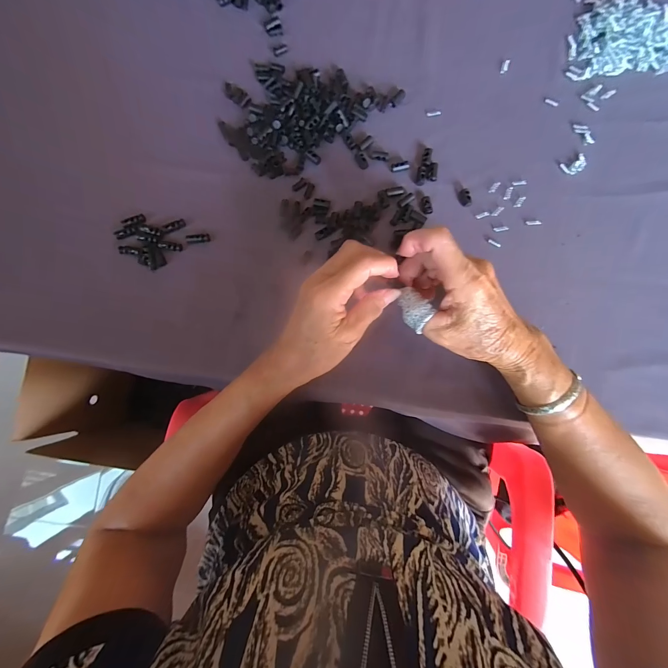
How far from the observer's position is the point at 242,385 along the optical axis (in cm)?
26.5

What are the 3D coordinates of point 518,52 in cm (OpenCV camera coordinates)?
(20.9, -32.0, 34.6)

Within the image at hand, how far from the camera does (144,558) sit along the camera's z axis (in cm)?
25.3

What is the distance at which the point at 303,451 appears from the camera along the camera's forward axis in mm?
359

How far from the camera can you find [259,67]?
1.183 ft

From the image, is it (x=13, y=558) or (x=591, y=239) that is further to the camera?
(x=13, y=558)

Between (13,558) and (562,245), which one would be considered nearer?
(562,245)

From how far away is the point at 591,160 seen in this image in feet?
1.091

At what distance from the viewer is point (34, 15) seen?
40.1cm

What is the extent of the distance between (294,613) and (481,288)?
258 millimetres

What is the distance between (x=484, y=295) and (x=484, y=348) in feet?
0.150

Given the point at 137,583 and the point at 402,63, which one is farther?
the point at 402,63

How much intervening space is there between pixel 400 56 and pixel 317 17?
11.2 cm

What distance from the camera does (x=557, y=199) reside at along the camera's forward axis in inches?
13.05

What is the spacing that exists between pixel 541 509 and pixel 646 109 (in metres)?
0.451

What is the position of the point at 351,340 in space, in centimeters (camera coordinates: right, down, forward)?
(1.5, 0.5, 25.7)

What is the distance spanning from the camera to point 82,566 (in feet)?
0.786

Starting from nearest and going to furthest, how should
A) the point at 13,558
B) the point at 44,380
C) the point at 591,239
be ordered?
the point at 591,239
the point at 44,380
the point at 13,558

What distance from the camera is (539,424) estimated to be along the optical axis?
0.893 feet

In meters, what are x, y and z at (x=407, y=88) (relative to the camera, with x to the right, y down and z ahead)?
(0.085, -0.284, 0.351)

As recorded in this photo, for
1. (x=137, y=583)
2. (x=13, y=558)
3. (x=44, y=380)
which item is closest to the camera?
(x=137, y=583)

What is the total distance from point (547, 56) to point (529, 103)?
60mm

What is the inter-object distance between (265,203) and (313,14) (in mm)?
241
